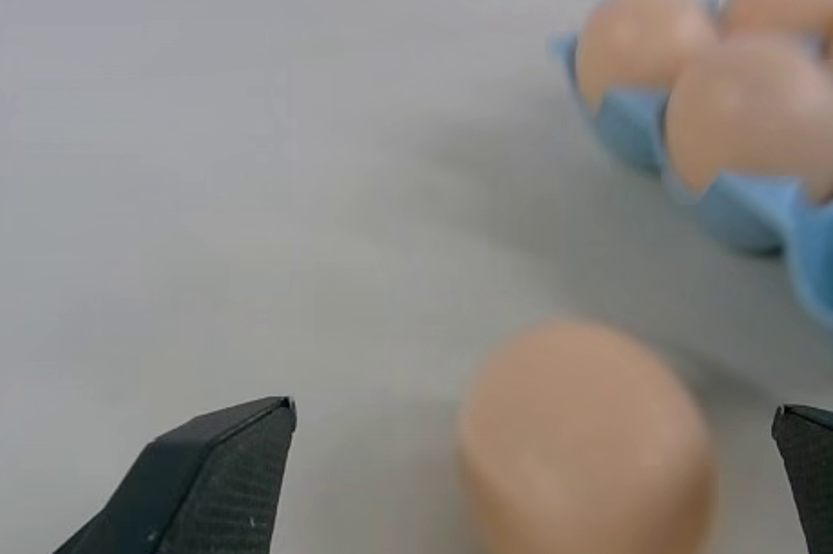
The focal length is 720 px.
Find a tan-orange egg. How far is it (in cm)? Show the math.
Position in the image: (585, 446)
Edges: (471, 509), (705, 421)
Size in pixels = √((705 - 471)² + (509 - 421)²) = 250 px
Real size ≈ 4.0 cm
Depth = focal length × real size / size in pixels = 720 × 4.0 / 250 = 11.5 cm
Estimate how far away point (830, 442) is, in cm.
9.0
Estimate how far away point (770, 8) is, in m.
0.193
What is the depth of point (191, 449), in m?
0.074
